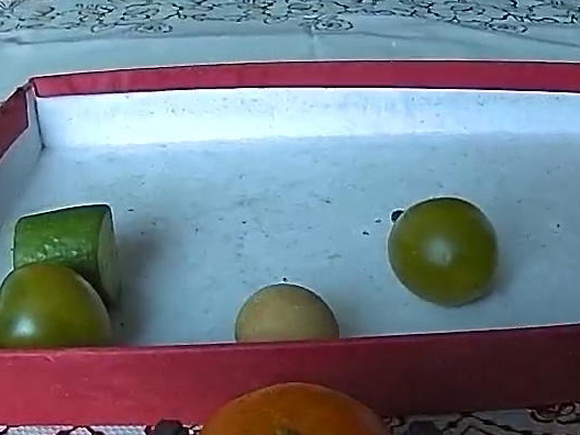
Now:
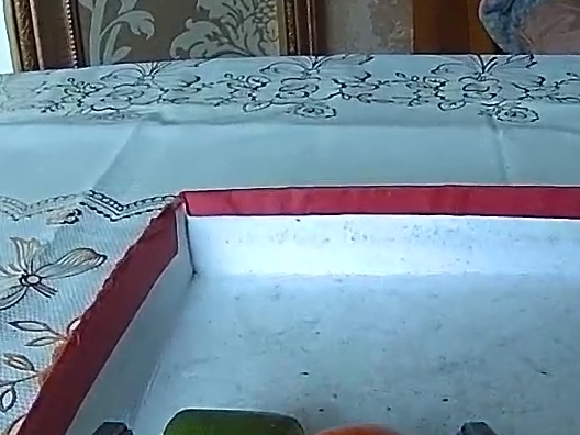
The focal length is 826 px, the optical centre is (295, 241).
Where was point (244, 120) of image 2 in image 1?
[91, 37]
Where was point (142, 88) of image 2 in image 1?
[2, 19]
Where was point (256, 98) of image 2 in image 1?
[103, 21]
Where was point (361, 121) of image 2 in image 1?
[194, 34]
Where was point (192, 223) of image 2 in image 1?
[40, 103]
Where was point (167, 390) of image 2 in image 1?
hidden
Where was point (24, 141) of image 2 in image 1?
out of view
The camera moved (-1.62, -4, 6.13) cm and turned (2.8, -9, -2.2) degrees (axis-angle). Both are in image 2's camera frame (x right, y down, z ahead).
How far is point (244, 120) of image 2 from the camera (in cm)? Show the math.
In image 1: (91, 37)
Lens distortion: too large to triangulate
Depth by eye ≈ 48.1 cm
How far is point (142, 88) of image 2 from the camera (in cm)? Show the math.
In image 1: (2, 19)
Lens distortion: too large to triangulate
Depth by eye ≈ 56.2 cm
